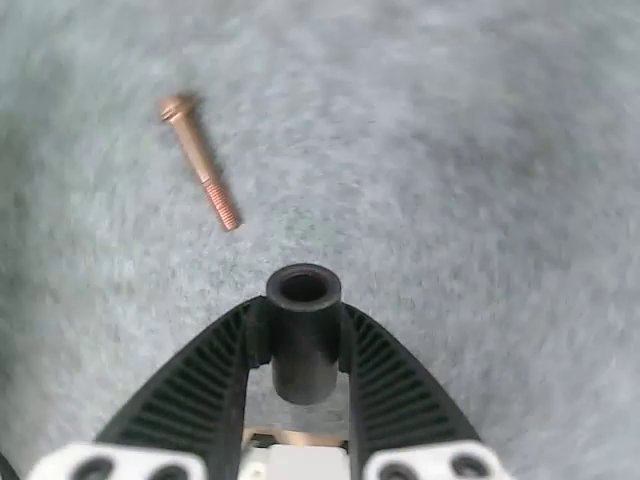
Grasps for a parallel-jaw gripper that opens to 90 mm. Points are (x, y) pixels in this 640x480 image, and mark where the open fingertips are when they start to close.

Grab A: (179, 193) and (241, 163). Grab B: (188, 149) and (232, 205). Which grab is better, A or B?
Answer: A

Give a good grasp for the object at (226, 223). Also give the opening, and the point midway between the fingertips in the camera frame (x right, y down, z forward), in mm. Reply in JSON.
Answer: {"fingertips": [[177, 175], [233, 157]], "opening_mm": 32, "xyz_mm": [-67, -40, 245]}

